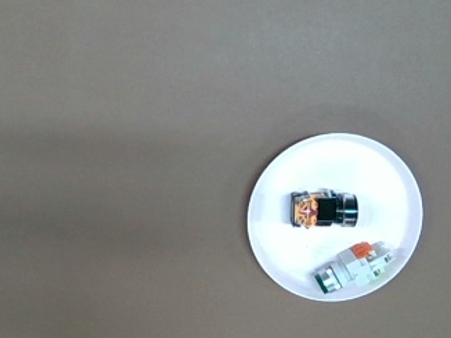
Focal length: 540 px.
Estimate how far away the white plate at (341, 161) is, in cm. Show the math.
Actual span ~ 18.5 cm
Edge pixels: (248, 217), (422, 217)
Span in pixels = 422 - 248 = 174 px
Depth = focal length * actual span / span in pixels = 540 * 18.5 / 174 = 57.4 cm
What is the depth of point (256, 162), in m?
0.580
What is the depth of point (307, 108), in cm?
56.5
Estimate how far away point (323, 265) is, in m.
0.593
